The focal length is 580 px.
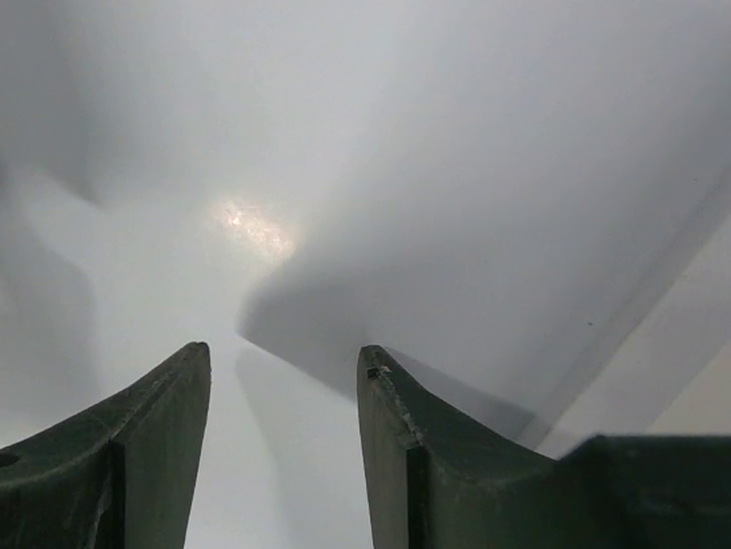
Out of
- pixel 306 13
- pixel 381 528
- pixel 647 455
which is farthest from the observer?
pixel 306 13

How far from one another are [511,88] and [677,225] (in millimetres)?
43

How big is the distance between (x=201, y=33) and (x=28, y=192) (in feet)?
0.257

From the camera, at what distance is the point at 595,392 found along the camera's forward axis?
0.450 ft

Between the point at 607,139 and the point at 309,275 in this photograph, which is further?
the point at 309,275

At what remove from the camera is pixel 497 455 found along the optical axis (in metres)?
0.076

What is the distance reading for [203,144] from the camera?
0.482 feet

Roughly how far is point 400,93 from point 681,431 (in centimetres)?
9.7

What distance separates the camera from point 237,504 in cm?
18.0

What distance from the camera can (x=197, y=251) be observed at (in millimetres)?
157

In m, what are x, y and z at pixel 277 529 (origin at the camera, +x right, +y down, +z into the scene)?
(-0.028, 0.080, 0.178)

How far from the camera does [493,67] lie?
0.405 ft

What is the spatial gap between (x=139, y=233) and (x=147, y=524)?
0.096 m

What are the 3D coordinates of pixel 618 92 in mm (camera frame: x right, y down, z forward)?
(49, -36, 119)

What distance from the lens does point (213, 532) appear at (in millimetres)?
187

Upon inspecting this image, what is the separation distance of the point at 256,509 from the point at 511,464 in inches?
5.05

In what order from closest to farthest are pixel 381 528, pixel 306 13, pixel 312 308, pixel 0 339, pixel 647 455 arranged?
1. pixel 647 455
2. pixel 381 528
3. pixel 306 13
4. pixel 312 308
5. pixel 0 339

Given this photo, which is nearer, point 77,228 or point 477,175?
point 477,175

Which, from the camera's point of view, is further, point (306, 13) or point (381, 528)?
point (306, 13)

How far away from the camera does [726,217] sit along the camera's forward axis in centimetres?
12.0

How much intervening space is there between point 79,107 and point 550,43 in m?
0.122

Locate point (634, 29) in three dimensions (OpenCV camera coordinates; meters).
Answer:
(0.050, -0.046, 0.115)

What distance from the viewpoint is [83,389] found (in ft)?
0.609
